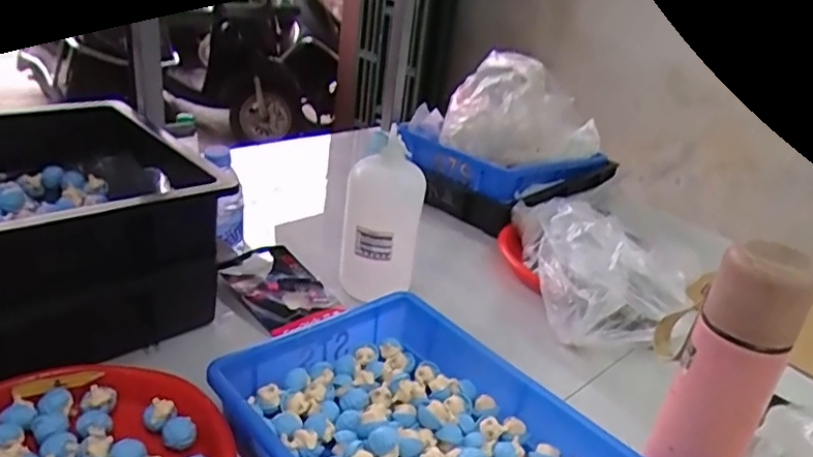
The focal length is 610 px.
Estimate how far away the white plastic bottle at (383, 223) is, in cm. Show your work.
Edge pixels: (393, 124), (374, 299)
Physical size ≈ 21.6 cm
Size in pixels = √((393 − 374)² + (299 − 124)²) = 176 px
Depth = focal length × physical size ÷ size in pixels = 610 × 21.6 ÷ 176 = 74.9 cm
